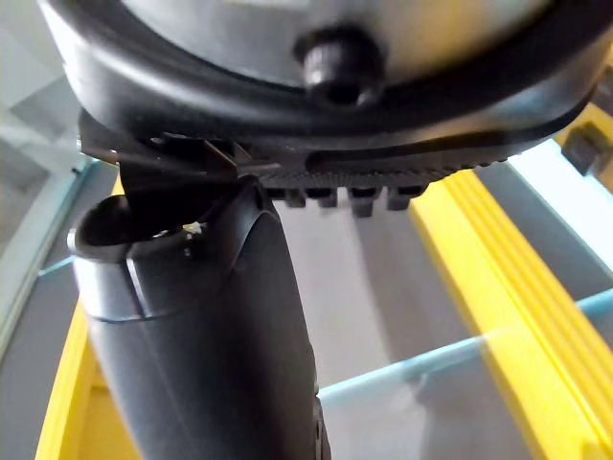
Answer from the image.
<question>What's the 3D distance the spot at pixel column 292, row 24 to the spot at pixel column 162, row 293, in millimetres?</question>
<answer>49</answer>
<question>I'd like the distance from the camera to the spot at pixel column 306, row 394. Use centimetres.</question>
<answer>8.4</answer>
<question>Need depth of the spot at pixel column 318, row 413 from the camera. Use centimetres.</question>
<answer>10.3</answer>
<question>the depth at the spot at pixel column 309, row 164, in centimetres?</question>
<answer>6.8</answer>
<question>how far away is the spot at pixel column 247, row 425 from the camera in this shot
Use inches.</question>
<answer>2.5</answer>
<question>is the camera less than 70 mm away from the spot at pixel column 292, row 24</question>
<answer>Yes.</answer>
